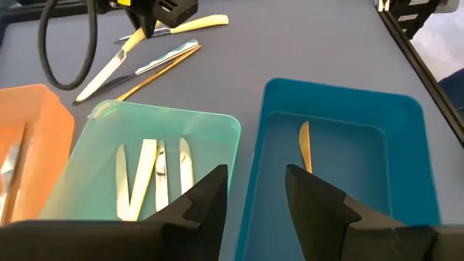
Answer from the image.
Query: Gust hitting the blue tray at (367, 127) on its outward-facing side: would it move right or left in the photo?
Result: Left.
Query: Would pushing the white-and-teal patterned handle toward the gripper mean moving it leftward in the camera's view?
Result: No.
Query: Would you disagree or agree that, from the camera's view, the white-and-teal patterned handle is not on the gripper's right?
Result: Agree.
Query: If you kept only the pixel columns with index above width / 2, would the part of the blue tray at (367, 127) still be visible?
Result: Yes.
